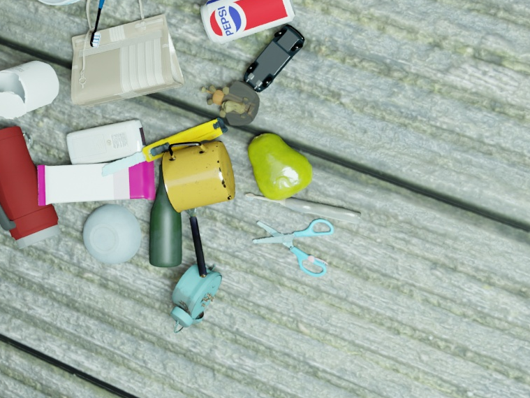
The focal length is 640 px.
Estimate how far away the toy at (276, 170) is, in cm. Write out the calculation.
Opposite edges: (276, 134), (276, 200)
Actual size parallel to the image plane ≈ 10.3 cm
Size in the image = 200 - 134 = 66 px
Distance from the camera = focal length * actual size / size in the image = 640 * 10.3 / 66 = 99.9 cm
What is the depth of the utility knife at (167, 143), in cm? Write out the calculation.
Opposite edges: (101, 170), (225, 125)
Actual size parallel to the image plane ≈ 21.7 cm
Size in the image = sqrt((225 - 101)^2 + (170 - 125)^2) = 132 px
Distance from the camera = focal length * actual size / size in the image = 640 * 21.7 / 132 = 105.2 cm
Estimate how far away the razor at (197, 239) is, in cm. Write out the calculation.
Opposite edges: (191, 209), (203, 277)
Actual size parallel to the image plane ≈ 11.1 cm
Size in the image = sqrt((203 - 191)^2 + (277 - 209)^2) = 69 px
Distance from the camera = focal length * actual size / size in the image = 640 * 11.1 / 69 = 103.0 cm
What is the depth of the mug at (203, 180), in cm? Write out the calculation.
Opposite edges: (163, 182), (232, 165)
Actual size parallel to the image plane ≈ 11.1 cm
Size in the image = sqrt((232 - 163)^2 + (182 - 165)^2) = 71 px
Distance from the camera = focal length * actual size / size in the image = 640 * 11.1 / 71 = 100.1 cm
